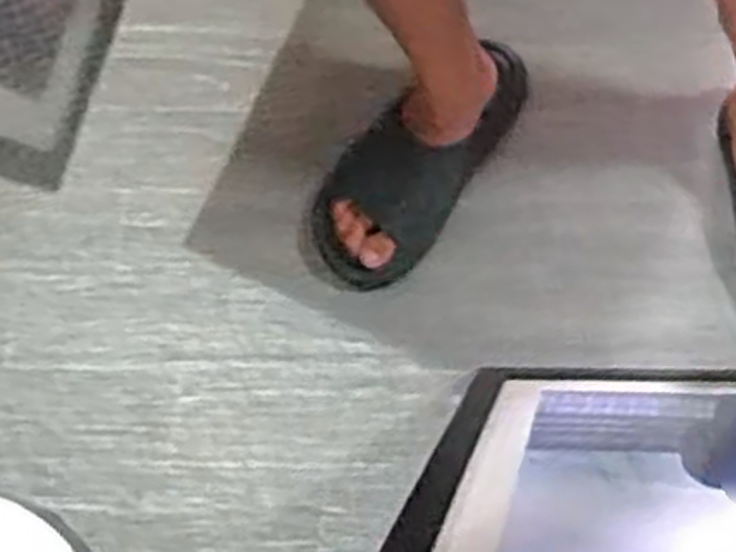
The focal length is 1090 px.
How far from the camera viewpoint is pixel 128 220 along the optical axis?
1050 millimetres

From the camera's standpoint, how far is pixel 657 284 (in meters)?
0.93

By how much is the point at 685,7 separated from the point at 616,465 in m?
0.54

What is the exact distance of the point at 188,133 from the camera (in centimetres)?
107.5

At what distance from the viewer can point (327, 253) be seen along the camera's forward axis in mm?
991

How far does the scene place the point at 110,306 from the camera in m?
1.05

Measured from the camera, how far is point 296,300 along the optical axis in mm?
1013

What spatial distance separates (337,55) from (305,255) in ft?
0.60

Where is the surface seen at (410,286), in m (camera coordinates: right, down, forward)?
(0.041, 0.009, 0.999)

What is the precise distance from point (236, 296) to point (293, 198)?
10.1 centimetres

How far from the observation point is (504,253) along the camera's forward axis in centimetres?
97.9

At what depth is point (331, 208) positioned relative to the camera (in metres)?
1.00

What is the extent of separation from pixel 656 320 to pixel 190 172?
1.471 ft

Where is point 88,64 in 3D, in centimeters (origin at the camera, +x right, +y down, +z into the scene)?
(-20.2, -15.9, 88.4)

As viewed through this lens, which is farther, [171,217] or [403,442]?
[171,217]

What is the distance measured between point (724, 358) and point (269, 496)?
0.40 meters

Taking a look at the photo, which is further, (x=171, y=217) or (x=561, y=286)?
(x=171, y=217)

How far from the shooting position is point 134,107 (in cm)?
110.7

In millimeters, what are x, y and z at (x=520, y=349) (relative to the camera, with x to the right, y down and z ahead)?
(132, 64, 940)

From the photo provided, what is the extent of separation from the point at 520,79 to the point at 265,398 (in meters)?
0.36
